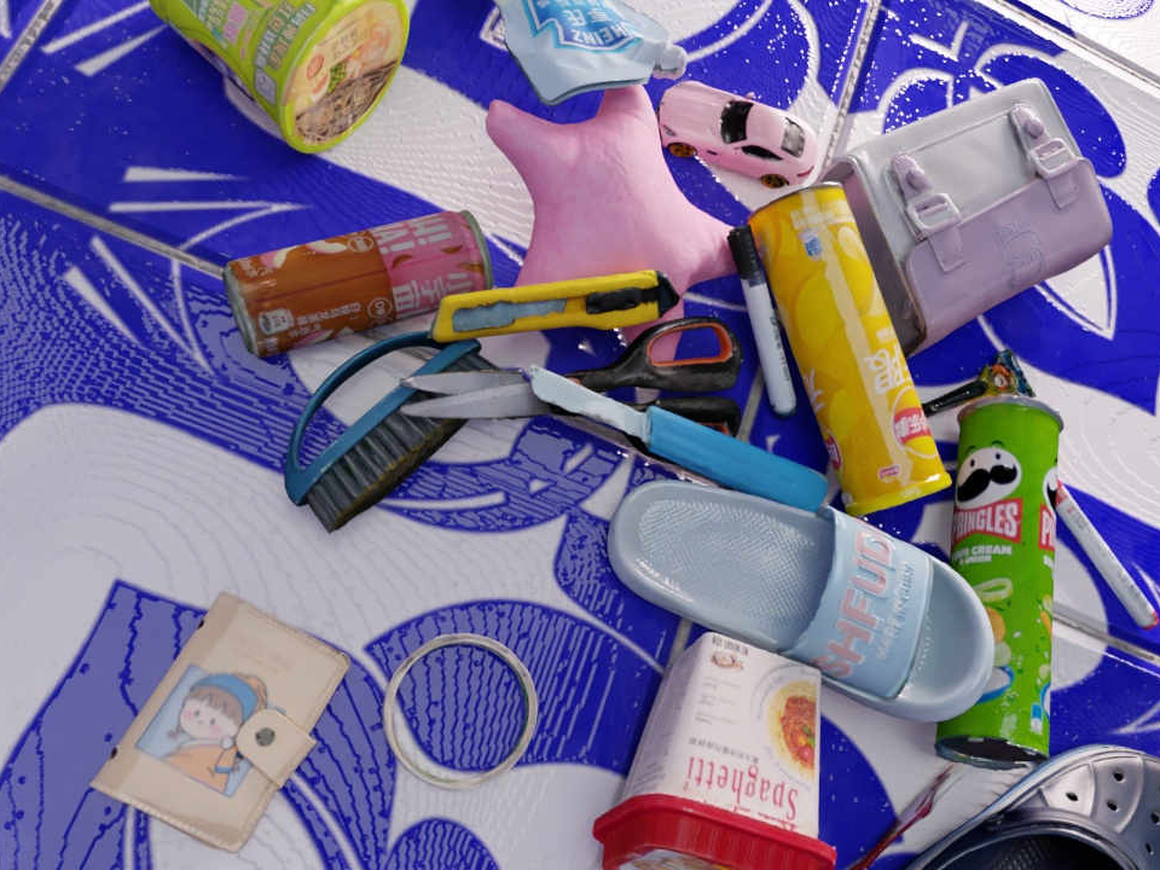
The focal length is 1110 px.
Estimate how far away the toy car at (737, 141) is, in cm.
79.4
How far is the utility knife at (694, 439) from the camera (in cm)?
68.6
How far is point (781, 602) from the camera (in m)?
0.629
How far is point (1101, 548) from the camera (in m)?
0.791
